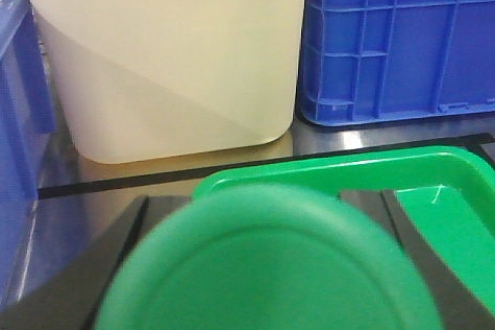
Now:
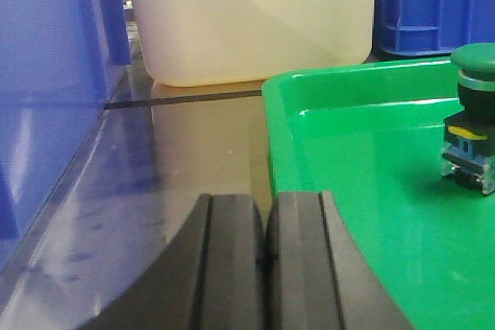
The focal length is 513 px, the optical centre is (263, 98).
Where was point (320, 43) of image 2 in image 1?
[245, 125]
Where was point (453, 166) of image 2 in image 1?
hidden
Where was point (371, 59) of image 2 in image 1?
[293, 126]
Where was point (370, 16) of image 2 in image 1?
[292, 94]
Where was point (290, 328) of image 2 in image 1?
out of view
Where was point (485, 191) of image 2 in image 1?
out of view
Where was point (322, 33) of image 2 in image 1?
[247, 117]
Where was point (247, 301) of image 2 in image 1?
out of view
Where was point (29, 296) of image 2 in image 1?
out of view
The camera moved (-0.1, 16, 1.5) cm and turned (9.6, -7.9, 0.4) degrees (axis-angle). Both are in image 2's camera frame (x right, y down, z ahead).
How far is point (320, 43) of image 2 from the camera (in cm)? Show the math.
Match in image 1: (245, 125)
Lens distortion: small
Without the rotation = (245, 125) rotated by (-9.6, 7.9, -0.4) degrees = (317, 213)
Disparity in y = 213 - 43 = 170 px
Pixels from centre = 213 - 98 = 115 px
Depth = (focal length * move down - pixels from centre * move ahead) / disparity = (513 * 16 - 115 * 1.5) / 170 = (8208 - 172.5) / 170 = 8035.5 / 170 = 47.3 cm
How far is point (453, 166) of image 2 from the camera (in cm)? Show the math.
Match in image 1: hidden, so can't triangulate
Depth by eye ≈ 28.9 cm
